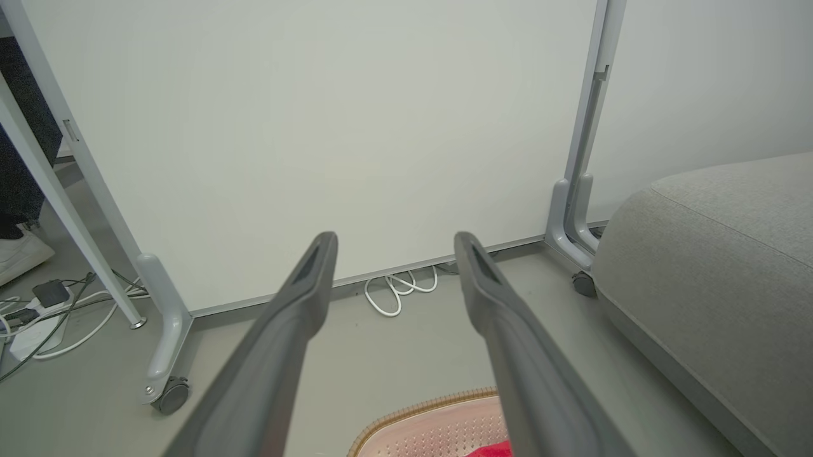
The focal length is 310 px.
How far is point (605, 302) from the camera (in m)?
0.616
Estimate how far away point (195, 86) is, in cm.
49.2
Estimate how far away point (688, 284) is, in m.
0.436
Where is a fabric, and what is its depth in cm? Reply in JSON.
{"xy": [704, 270], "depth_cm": 41.6}
